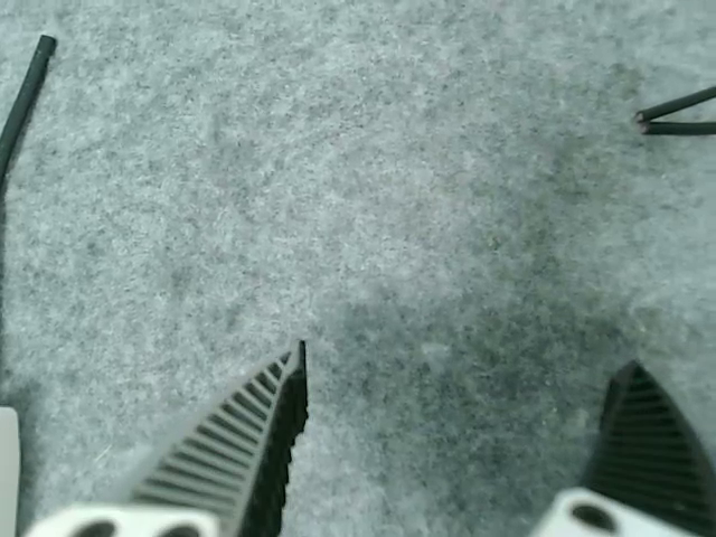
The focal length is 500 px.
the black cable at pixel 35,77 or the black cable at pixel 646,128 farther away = The black cable at pixel 35,77.
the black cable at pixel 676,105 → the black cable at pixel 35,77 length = 224 mm.
